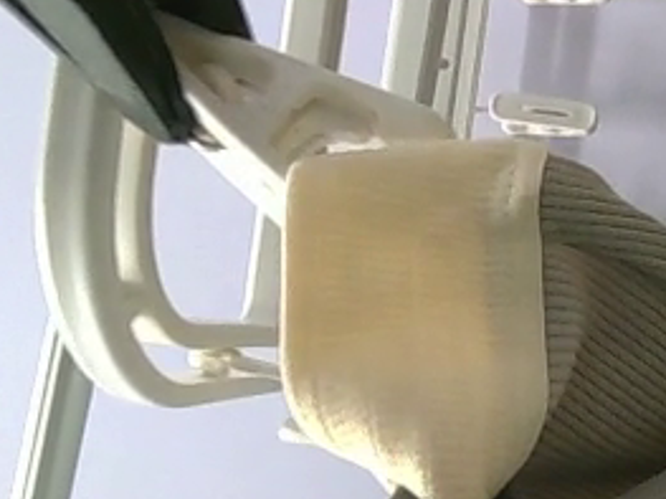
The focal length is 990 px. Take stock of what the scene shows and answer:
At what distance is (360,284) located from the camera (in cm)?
13.1

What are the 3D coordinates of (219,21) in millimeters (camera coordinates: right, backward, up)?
(-16, -153, 32)

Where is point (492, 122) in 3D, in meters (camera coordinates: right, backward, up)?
(0.091, -0.564, 0.071)

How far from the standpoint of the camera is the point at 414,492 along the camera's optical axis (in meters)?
0.125

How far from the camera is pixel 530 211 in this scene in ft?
0.426

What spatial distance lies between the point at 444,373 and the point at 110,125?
0.280ft

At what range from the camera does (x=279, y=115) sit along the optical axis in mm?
152

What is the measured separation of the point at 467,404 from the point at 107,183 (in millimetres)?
88

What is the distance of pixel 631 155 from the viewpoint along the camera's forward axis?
1.729 feet

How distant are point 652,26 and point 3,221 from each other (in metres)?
0.397

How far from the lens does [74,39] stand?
147 millimetres

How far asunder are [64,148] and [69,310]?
29 mm

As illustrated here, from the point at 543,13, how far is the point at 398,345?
0.464 metres

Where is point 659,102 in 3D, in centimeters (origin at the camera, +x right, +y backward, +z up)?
(17.5, -52.2, 7.9)

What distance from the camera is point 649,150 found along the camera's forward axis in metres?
0.523

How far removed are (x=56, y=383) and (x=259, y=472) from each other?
0.686ft

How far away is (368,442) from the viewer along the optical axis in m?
0.128

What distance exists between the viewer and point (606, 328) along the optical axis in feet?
0.448
